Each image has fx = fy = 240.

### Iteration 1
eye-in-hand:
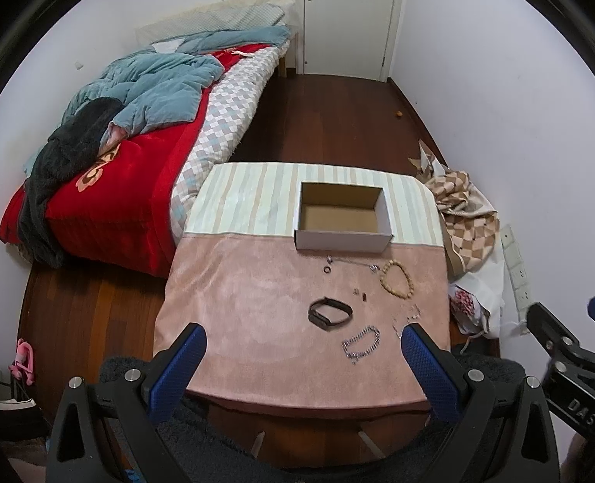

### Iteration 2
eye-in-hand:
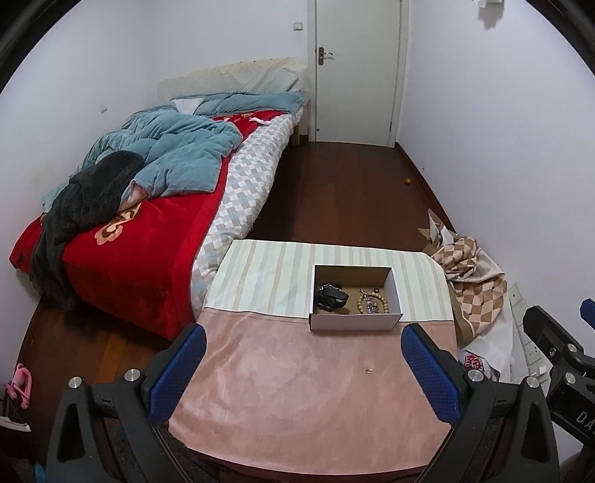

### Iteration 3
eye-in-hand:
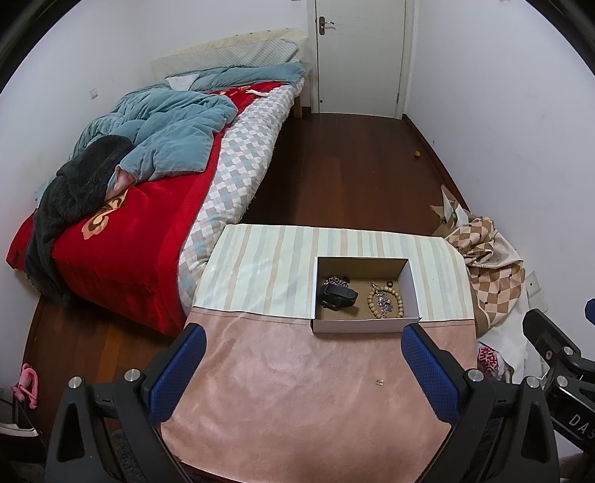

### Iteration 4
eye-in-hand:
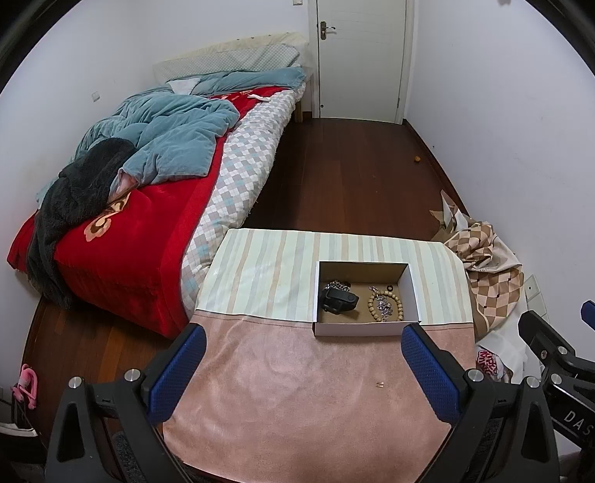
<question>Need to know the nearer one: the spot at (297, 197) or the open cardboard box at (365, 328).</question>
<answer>The open cardboard box at (365, 328)</answer>
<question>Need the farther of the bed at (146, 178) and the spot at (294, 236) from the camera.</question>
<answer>The bed at (146, 178)</answer>
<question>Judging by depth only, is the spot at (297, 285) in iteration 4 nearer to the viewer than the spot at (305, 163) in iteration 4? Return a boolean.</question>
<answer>True</answer>
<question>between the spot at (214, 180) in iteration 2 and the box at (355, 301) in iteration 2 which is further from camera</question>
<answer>The spot at (214, 180) in iteration 2</answer>
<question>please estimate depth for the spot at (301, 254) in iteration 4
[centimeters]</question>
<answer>52 cm</answer>
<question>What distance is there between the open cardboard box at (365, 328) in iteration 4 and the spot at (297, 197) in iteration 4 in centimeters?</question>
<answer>106 cm</answer>
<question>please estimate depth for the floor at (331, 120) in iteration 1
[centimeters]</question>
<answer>147 cm</answer>
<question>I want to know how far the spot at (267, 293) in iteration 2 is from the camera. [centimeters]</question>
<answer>53 cm</answer>
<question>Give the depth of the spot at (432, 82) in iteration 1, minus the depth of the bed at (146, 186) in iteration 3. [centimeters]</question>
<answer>52 cm</answer>
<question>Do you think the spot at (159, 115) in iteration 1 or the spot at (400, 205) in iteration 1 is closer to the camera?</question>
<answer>The spot at (400, 205) in iteration 1</answer>
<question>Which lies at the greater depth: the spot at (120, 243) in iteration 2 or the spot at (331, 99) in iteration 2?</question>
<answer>The spot at (331, 99) in iteration 2</answer>
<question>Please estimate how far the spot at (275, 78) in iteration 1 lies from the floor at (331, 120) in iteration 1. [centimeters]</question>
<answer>100 cm</answer>
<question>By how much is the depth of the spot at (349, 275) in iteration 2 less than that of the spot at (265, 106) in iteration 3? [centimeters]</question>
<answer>57 cm</answer>
